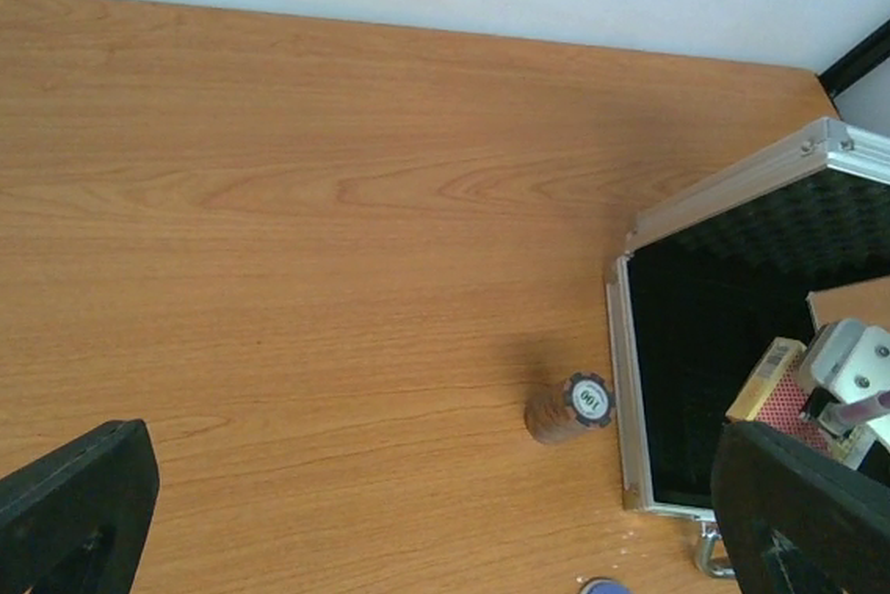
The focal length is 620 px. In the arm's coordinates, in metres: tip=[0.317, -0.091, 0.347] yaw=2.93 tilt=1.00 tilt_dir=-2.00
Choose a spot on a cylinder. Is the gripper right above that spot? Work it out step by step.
Cylinder: at (572, 406)
Spot straight below the gripper: (258, 556)
Offset right in the image ≈ 0.187 m
Offset up in the image ≈ 0.091 m
Image right, in the arm's axes = (cos(yaw), sin(yaw)) = (cos(2.93), sin(2.93)) = (-0.978, 0.210)
Image up, in the arm's axes = (-sin(yaw), cos(yaw)) = (-0.210, -0.978)
Move = offset right × image right + offset up × image up = 0.187 × (-0.978, 0.210) + 0.091 × (-0.210, -0.978) = (-0.202, -0.050) m
New position = tip + move = (0.317, -0.091) + (-0.202, -0.050) = (0.115, -0.141) m
Length of the move = √((-0.202)² + (-0.050)²) = 0.208 m
Lined up (within 0.02 m)? 0.208 ≥ 0.02, so no
